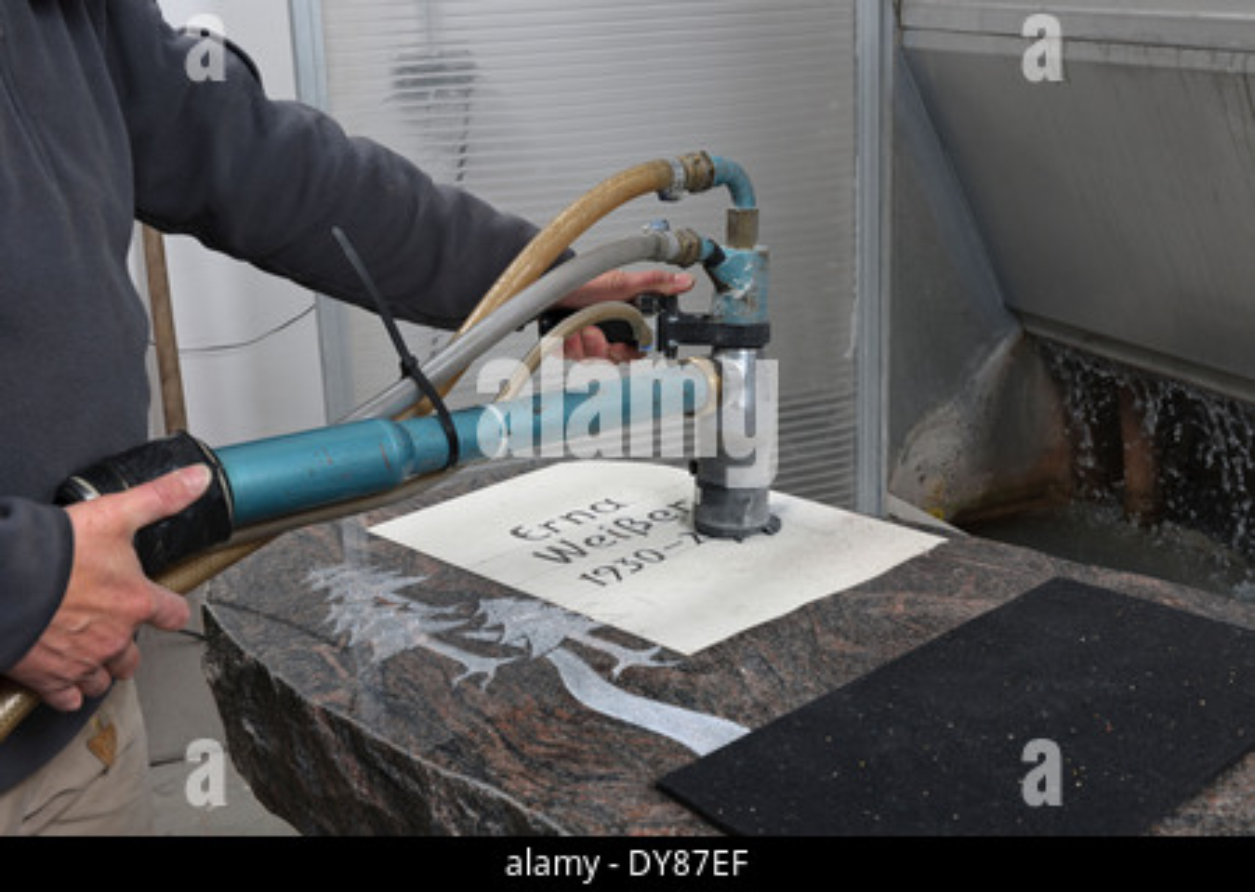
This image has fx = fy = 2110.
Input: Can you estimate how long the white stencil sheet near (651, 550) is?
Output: 0.5 m.
